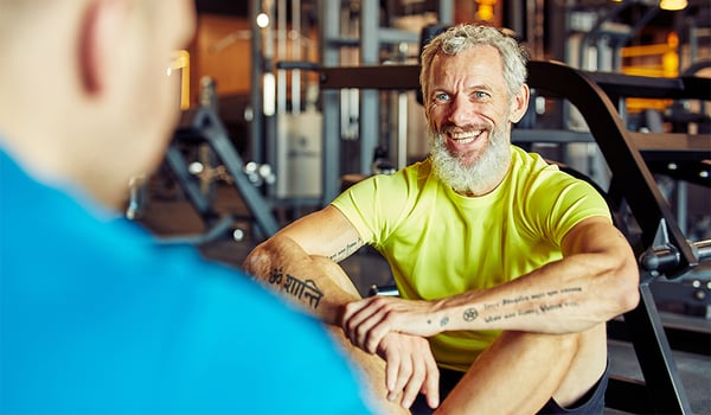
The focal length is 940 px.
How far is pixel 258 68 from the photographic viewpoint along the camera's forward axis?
600 centimetres

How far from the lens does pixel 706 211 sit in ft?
19.9

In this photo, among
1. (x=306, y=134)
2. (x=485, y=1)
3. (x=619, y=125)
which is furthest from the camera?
(x=485, y=1)

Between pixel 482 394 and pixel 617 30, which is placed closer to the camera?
pixel 482 394

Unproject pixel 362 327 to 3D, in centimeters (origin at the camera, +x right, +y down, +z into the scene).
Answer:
(1, 18, 142)

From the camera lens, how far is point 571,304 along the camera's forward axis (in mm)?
1521

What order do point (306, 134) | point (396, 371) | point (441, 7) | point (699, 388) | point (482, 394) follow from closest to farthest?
point (396, 371)
point (482, 394)
point (699, 388)
point (441, 7)
point (306, 134)

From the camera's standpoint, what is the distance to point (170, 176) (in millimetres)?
9492

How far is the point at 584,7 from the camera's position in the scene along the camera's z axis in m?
6.04

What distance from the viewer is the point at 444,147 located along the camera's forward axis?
1885 millimetres

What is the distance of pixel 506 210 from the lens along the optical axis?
184 cm

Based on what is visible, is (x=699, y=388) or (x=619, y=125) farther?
(x=699, y=388)

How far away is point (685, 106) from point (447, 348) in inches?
143

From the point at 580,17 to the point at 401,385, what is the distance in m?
5.50

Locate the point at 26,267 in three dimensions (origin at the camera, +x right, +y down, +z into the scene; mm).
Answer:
(-123, 22, 352)

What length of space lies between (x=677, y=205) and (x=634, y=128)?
1.45 ft

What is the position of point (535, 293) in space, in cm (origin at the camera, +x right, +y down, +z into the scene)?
(29, 14, 151)

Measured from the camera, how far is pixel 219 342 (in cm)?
38

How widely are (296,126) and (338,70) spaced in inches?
119

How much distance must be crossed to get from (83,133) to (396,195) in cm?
153

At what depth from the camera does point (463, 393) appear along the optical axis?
1.61m

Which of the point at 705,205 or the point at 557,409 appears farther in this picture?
the point at 705,205

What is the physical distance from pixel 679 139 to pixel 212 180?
4841 mm
